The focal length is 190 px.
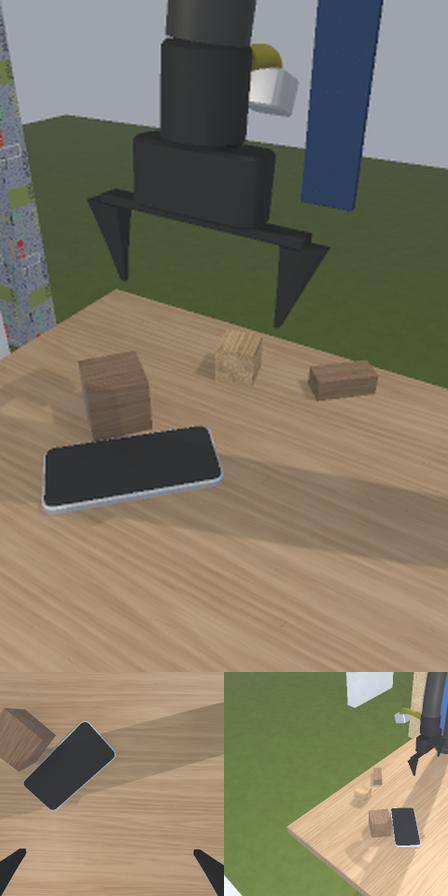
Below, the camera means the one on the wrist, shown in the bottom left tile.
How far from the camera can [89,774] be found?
292 mm

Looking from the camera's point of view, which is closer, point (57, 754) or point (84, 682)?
point (84, 682)

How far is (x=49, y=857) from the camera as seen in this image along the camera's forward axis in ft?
1.178

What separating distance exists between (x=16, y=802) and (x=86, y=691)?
216mm

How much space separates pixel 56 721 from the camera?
273 millimetres

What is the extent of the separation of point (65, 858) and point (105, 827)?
0.107 meters

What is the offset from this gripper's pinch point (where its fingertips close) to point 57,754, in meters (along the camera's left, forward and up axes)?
(0.080, 0.159, 0.088)

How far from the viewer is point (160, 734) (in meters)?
0.278

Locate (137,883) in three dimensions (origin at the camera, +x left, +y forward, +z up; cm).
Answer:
(-5.1, 37.8, -20.0)

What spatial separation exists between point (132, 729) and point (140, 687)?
5.6 cm

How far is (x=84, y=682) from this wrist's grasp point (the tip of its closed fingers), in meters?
0.229

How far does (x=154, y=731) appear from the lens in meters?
0.276

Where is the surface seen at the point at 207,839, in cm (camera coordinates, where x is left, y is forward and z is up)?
(-17.2, 33.9, -10.0)

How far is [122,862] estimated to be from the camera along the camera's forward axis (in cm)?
36.0

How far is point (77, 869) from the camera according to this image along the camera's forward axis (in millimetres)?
369

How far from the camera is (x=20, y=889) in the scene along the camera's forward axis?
15.34 inches

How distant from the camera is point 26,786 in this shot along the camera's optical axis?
30.0cm

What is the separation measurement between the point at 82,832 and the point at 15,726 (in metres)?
0.205

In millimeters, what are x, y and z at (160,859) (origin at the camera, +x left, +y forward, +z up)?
(-92, 356, -143)

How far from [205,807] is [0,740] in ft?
1.052

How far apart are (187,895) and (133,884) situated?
0.115 metres
